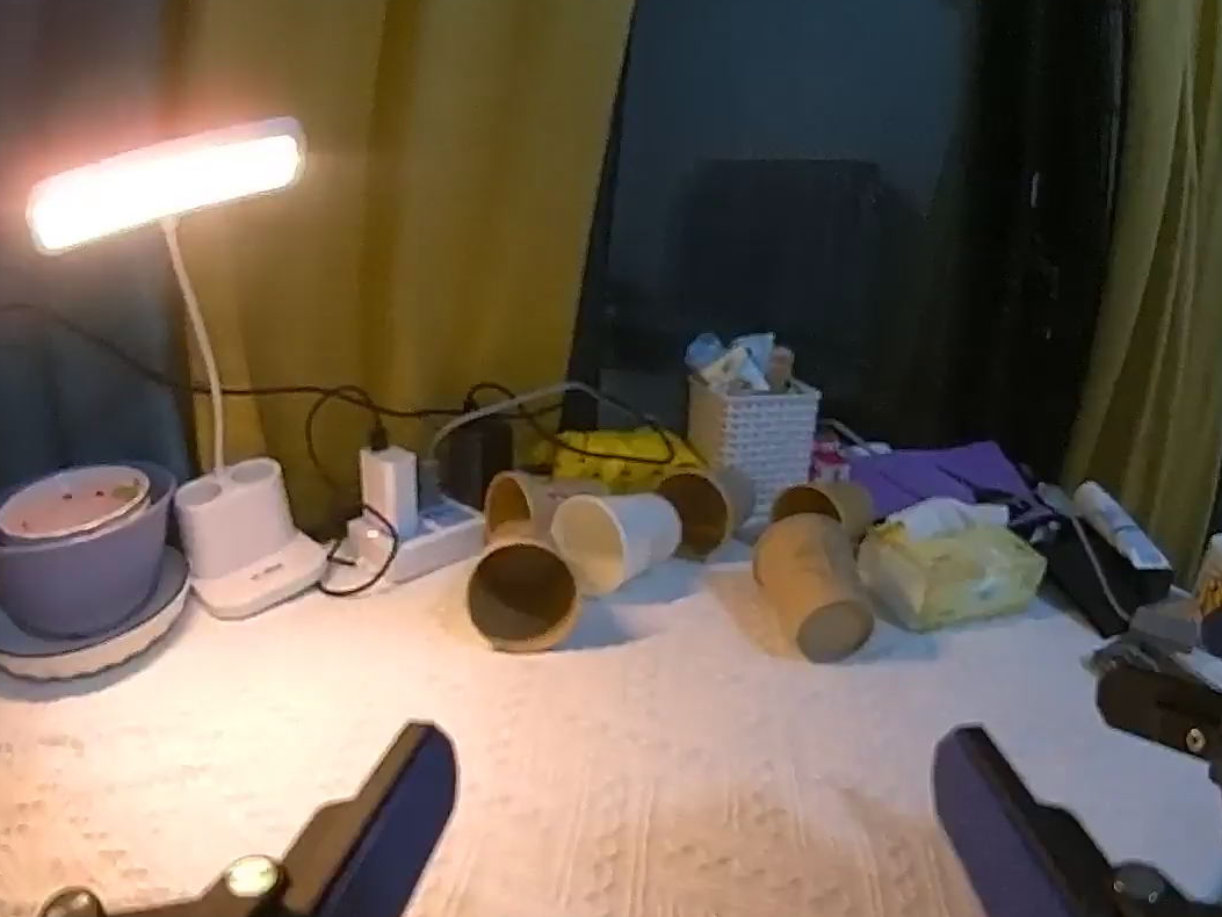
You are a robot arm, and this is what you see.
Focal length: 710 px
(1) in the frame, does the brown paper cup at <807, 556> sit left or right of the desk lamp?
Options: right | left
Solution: right
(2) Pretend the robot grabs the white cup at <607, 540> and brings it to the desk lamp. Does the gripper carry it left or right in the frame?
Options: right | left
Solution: left
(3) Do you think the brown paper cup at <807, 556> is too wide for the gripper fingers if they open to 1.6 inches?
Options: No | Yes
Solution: Yes
